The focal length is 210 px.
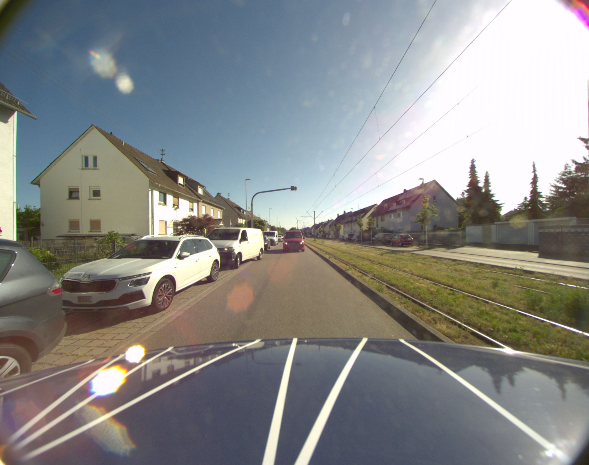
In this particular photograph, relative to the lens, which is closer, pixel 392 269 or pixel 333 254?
pixel 392 269

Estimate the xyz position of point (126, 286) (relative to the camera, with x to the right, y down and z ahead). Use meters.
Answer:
(-3.00, 0.92, 3.66)

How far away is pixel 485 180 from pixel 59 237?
167ft

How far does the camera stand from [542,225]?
58.1 feet

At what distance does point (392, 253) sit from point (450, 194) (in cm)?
3303

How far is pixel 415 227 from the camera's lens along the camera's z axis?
131ft

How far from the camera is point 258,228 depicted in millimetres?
38508

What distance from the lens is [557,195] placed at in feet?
114

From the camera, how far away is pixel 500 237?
21467 millimetres

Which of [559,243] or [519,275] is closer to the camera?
[519,275]

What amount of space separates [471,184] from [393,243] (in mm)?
19251

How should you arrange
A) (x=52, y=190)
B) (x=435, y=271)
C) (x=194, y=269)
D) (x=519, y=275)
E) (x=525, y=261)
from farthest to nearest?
(x=52, y=190)
(x=525, y=261)
(x=435, y=271)
(x=519, y=275)
(x=194, y=269)

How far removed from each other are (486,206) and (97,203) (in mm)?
47678

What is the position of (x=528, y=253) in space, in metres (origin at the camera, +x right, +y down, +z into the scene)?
(17.74, 1.39, 15.77)

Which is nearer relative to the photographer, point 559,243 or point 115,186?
point 559,243

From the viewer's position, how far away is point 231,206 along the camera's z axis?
46.3 meters

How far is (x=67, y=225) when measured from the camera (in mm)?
17125

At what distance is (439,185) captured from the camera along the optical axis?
4000cm

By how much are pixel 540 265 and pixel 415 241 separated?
13.6 metres

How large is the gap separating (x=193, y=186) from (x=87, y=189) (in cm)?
1153

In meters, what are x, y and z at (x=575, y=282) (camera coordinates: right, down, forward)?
(9.41, 1.59, 6.96)

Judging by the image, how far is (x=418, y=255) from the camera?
51.2ft

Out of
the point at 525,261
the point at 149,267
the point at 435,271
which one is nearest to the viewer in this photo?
the point at 149,267
